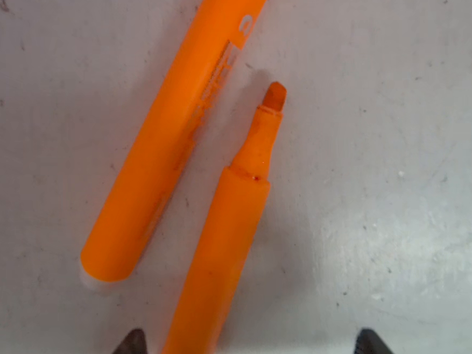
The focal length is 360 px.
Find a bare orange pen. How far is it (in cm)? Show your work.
Location: (238, 203)
Opposite edges: (187, 272), (235, 288)
Size in the image = √((235 − 187)² + (288 − 272)²) = 51 px
Real size ≈ 1.5 cm
Depth = focal length × real size ÷ size in the image = 360 × 1.5 ÷ 51 = 10.6 cm
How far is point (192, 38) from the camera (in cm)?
9.4
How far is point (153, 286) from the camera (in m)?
0.116
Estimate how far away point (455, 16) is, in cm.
10.7
